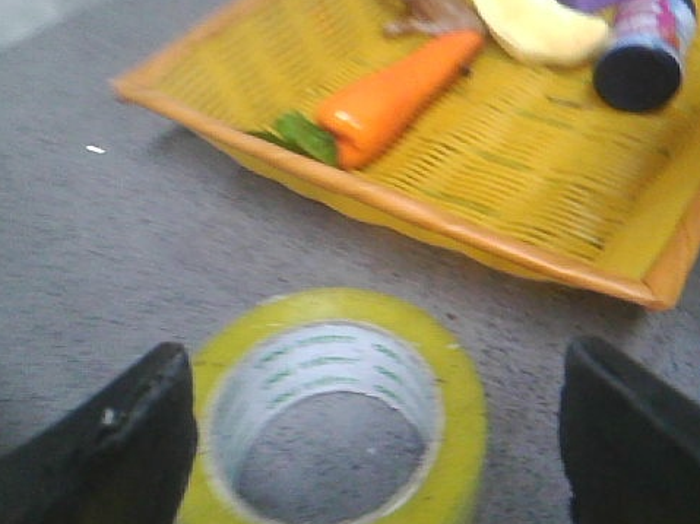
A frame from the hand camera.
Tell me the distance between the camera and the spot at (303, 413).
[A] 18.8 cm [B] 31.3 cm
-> B
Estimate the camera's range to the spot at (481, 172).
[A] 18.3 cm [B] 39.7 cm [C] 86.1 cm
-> B
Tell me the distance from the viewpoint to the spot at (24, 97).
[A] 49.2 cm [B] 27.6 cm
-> A
